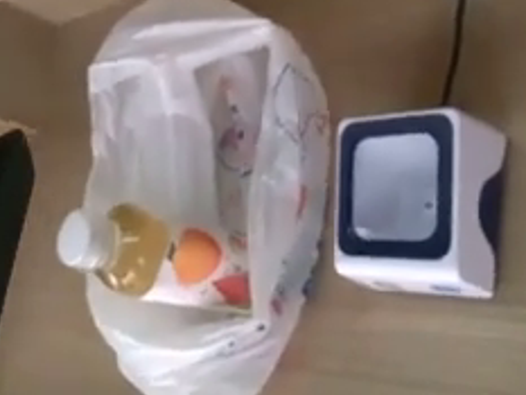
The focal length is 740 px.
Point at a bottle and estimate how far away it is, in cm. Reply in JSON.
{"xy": [159, 262], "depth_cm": 53.1}
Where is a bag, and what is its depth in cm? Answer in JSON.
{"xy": [188, 353], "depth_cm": 52.7}
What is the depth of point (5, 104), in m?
0.886
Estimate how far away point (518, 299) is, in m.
0.445
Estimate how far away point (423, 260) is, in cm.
43.6
